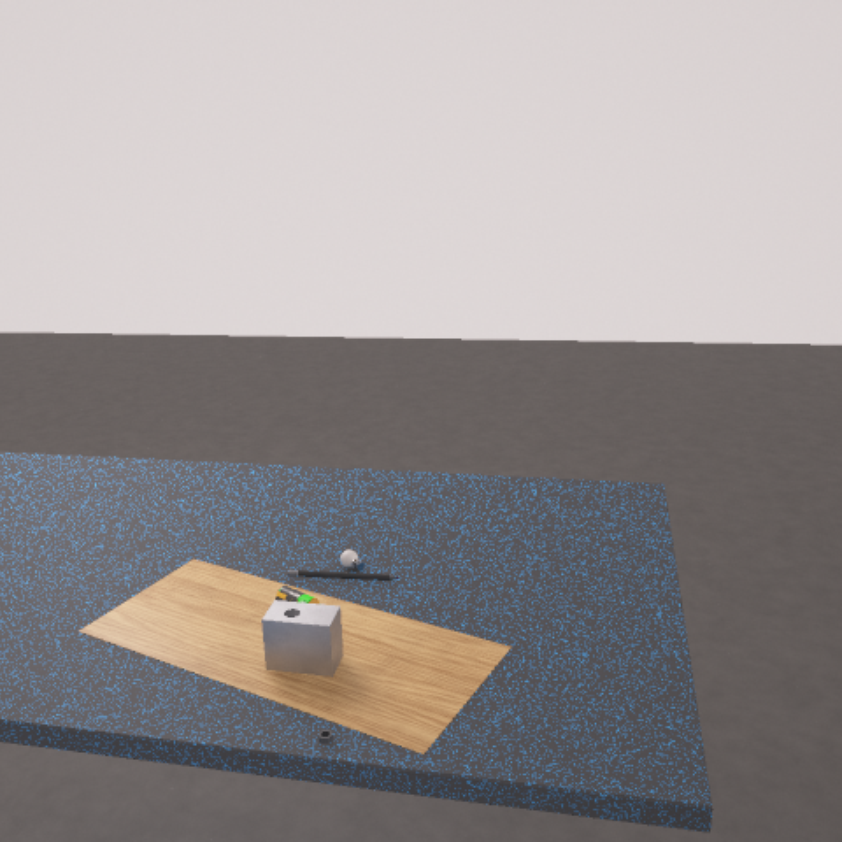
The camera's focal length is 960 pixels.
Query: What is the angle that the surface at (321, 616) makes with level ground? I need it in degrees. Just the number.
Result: 1
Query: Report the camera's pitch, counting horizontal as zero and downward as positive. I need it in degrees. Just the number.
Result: 19
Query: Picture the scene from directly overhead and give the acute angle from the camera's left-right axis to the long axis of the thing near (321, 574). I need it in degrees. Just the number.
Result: 7
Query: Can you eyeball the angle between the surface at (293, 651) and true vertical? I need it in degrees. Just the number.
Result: 0
